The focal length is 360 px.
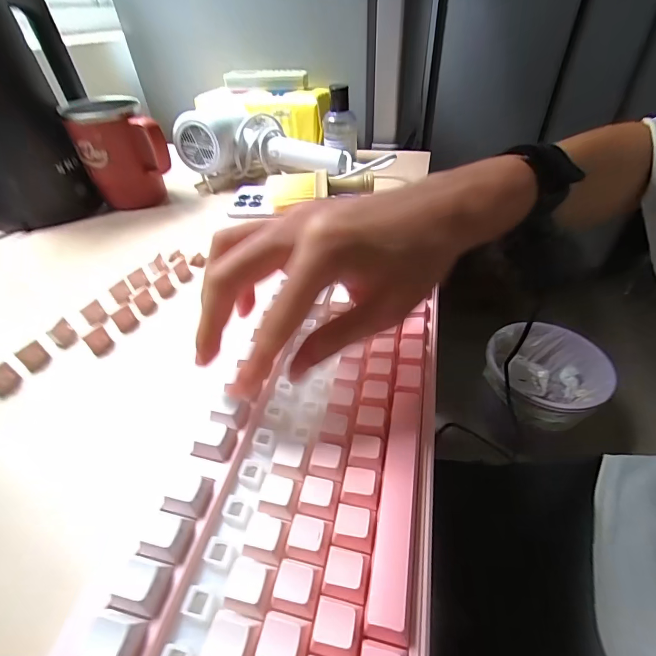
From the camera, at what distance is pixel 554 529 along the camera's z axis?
1.184 ft

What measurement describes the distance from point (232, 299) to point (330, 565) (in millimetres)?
125

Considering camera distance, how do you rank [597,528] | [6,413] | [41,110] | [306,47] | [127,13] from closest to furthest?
[6,413] → [597,528] → [41,110] → [127,13] → [306,47]

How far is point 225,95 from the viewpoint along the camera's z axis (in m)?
0.57

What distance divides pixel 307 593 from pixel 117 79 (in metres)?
0.83

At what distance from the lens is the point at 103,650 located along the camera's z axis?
0.420 ft

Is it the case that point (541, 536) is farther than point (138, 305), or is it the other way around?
point (541, 536)

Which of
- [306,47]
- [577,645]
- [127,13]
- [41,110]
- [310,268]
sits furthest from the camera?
[306,47]

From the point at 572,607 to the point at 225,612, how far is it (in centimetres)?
34.0

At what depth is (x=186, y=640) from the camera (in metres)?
0.14

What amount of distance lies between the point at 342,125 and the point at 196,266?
1.053ft

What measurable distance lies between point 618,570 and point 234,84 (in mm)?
734

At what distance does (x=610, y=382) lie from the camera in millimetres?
831

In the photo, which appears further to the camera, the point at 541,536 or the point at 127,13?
the point at 127,13

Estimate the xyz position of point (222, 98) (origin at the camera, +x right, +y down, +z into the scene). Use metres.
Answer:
(-0.161, -0.351, 0.567)

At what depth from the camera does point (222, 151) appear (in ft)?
1.58

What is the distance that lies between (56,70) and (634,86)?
161.6cm

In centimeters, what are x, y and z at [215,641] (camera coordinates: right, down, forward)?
(-4.1, 11.5, 13.2)

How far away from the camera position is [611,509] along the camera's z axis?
341mm

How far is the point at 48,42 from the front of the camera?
1.496 feet

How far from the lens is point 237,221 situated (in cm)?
44.9

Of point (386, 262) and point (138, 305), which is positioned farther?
point (138, 305)

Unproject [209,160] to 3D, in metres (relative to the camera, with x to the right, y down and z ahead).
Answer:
(-0.155, -0.219, 0.484)
